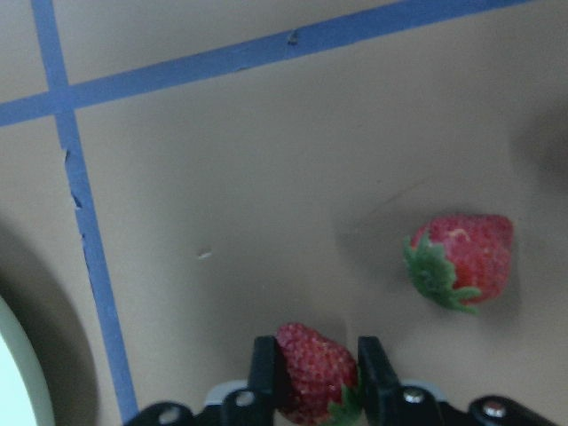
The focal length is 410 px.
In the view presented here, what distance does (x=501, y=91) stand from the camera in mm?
139

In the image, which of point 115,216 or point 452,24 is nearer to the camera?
point 452,24

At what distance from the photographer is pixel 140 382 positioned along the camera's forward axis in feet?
0.60

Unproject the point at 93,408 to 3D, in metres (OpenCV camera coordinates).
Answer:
(-0.089, 0.090, 0.191)

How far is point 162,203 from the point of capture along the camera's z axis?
16.8 centimetres

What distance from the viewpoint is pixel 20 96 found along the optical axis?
0.17 meters

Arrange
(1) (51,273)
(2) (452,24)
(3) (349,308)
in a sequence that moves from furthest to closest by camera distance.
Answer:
1. (1) (51,273)
2. (3) (349,308)
3. (2) (452,24)

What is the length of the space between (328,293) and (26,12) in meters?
0.17

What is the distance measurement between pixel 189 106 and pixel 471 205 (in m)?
0.11

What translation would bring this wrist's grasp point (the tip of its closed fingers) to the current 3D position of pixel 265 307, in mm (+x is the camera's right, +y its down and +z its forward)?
(-20, -20, 7)

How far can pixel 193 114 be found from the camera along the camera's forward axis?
159mm

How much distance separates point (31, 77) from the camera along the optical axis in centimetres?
16.9

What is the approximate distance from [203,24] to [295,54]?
3.7cm

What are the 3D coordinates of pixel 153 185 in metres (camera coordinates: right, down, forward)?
(-0.053, -0.011, 0.167)

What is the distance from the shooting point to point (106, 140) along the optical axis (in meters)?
0.17

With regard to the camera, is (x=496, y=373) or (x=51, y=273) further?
(x=51, y=273)

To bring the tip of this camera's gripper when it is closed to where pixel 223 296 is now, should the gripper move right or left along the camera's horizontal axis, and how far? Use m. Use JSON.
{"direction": "left", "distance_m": 0.038}

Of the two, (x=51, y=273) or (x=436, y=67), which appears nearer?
(x=436, y=67)

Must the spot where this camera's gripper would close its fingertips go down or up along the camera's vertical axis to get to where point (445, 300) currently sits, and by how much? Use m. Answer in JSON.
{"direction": "up", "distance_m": 0.031}

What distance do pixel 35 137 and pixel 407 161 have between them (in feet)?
0.50

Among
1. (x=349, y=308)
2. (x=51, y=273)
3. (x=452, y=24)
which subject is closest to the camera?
(x=452, y=24)

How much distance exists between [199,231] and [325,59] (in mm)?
82

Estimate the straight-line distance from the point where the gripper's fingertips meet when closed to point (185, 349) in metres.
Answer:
0.06

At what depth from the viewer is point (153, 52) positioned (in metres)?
0.16

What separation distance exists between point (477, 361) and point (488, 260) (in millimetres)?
54

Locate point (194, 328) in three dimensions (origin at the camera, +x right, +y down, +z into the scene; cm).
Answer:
(-3.8, 4.9, 17.5)

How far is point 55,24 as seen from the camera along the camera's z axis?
0.536 ft
